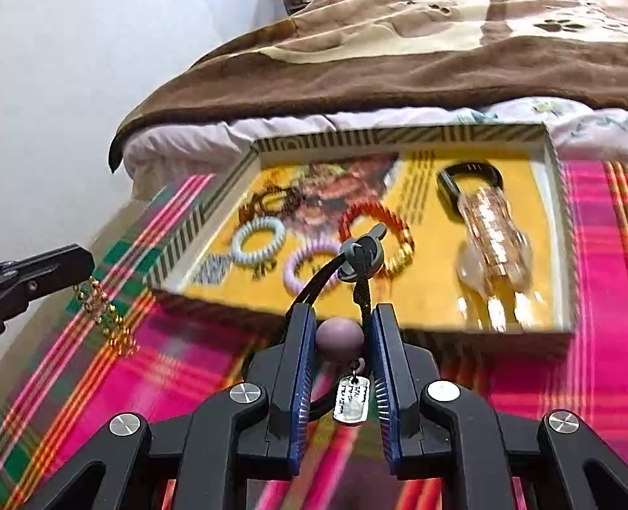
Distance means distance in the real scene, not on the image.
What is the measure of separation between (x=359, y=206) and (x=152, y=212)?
0.286m

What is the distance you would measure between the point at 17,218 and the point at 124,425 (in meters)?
1.422

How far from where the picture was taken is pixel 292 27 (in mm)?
980

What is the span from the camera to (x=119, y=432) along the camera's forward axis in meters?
0.068

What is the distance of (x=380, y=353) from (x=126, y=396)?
0.870ft

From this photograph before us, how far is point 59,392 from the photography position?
0.982 ft

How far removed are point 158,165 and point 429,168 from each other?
0.624 metres

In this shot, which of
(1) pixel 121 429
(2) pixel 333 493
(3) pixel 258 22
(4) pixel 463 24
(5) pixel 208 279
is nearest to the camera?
(1) pixel 121 429

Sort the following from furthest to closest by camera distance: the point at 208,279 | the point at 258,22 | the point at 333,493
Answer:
the point at 258,22, the point at 208,279, the point at 333,493

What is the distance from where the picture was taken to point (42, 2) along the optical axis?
95.7 cm

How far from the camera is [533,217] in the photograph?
0.283 metres

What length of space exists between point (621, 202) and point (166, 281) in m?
0.410

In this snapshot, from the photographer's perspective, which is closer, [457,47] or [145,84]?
[457,47]

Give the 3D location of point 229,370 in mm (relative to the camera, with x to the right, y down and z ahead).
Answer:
(-61, 84, 275)

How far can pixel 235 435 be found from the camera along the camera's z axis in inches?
2.82

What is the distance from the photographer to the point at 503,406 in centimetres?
19.5

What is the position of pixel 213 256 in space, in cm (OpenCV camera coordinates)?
(-9.6, 0.3, 37.1)

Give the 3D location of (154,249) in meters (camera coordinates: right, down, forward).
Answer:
(-0.178, -0.004, 0.418)

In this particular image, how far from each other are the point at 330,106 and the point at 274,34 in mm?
499

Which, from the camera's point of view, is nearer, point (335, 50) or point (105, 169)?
point (335, 50)

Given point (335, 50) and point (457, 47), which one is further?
point (335, 50)

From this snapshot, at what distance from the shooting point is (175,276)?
354 mm

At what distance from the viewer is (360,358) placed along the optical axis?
0.121m
